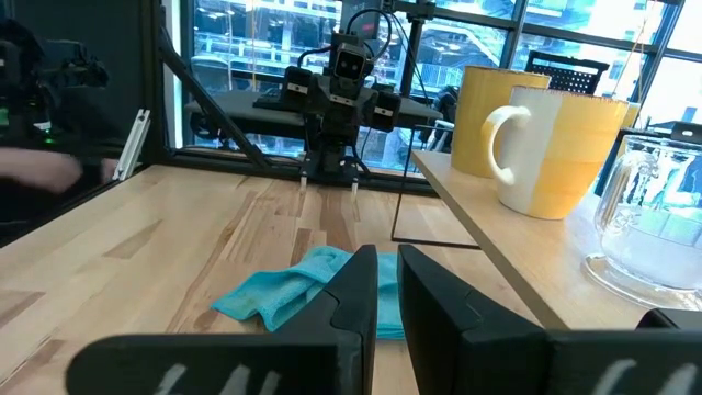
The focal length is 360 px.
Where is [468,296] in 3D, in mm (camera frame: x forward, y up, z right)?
(71, -20, 22)

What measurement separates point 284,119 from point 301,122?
54 millimetres

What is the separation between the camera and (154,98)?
69.6cm

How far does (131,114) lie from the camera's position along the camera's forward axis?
72.2 centimetres

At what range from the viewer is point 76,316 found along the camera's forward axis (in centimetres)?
31.7

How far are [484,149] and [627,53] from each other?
476.8 cm

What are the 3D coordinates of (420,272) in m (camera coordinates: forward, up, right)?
(0.084, -0.017, 0.015)

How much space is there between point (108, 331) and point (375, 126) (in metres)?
0.453

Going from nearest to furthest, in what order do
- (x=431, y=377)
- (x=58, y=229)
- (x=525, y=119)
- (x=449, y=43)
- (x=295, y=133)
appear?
(x=431, y=377)
(x=525, y=119)
(x=58, y=229)
(x=295, y=133)
(x=449, y=43)

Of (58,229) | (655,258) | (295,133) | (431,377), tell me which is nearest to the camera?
(431,377)

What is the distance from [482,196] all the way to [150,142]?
2.189ft

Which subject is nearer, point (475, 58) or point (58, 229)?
point (58, 229)

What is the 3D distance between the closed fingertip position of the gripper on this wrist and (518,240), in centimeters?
18.0

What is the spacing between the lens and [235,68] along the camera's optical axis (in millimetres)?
3620

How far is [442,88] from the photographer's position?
3827 mm

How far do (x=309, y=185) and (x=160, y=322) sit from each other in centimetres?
44.9

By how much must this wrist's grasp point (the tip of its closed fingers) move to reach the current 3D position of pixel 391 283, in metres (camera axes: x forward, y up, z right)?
(0.294, -0.077, 0.028)

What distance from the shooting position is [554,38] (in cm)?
374.8

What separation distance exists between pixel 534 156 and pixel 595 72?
7.968 ft

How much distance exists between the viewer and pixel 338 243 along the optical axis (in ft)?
1.725

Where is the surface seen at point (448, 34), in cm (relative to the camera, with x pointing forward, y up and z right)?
(372.5, 172.7, 95.4)

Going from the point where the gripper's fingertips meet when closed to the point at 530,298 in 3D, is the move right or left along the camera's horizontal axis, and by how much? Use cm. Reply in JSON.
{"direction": "right", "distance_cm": 8.4}

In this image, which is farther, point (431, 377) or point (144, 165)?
point (144, 165)

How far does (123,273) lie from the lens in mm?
384

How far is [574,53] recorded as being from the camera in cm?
379.8

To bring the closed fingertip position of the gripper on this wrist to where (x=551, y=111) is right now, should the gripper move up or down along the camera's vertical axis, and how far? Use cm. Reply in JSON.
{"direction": "up", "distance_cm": 8.5}

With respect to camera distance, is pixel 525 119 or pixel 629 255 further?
pixel 525 119
